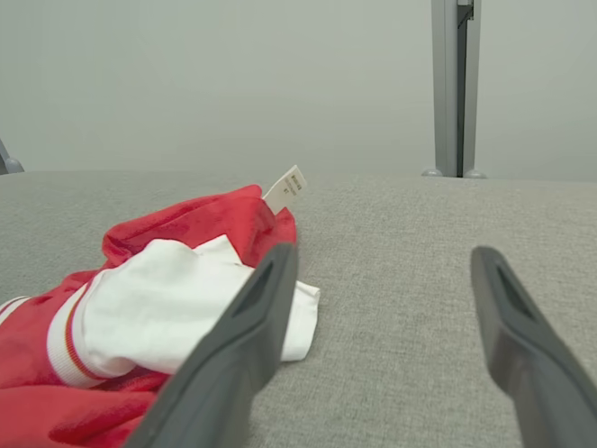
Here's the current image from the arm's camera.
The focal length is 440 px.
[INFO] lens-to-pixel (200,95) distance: 804 millimeters.
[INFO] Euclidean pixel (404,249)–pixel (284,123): 514 millimeters.
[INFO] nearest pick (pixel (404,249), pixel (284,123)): Pixel (404,249).
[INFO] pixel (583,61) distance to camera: 522 millimeters.
